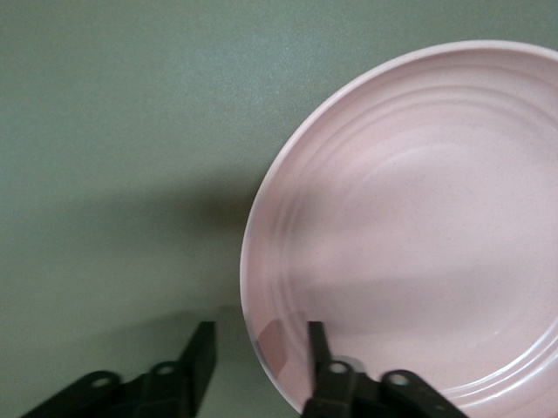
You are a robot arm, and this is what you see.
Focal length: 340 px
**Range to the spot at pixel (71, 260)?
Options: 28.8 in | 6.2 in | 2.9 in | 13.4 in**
6.2 in

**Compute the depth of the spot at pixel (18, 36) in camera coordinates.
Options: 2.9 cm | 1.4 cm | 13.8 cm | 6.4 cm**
13.8 cm

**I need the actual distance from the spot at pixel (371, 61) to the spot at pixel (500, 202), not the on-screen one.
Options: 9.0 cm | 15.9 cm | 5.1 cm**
9.0 cm

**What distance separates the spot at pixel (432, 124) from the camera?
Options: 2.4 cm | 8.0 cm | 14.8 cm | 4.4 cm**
14.8 cm

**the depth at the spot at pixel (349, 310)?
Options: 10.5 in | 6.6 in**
6.6 in

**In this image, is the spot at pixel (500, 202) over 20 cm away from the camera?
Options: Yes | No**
No

